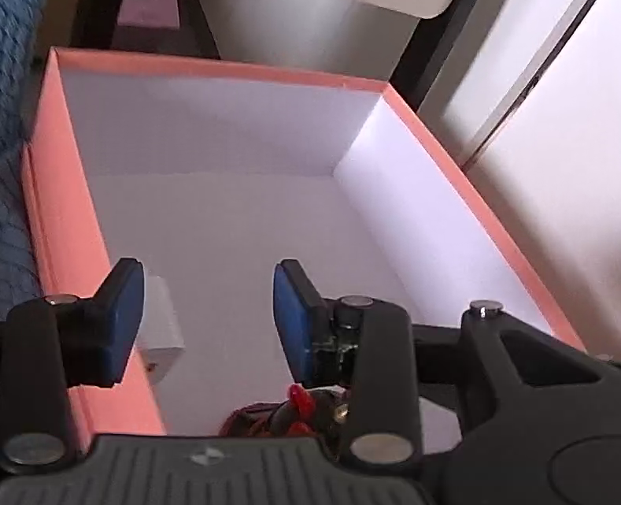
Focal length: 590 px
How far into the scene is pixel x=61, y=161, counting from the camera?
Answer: Around 12.7 inches
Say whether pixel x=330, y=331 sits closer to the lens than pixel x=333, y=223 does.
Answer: Yes
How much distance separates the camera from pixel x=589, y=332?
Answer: Around 21.3 inches
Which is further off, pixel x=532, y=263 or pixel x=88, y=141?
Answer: Pixel x=532, y=263
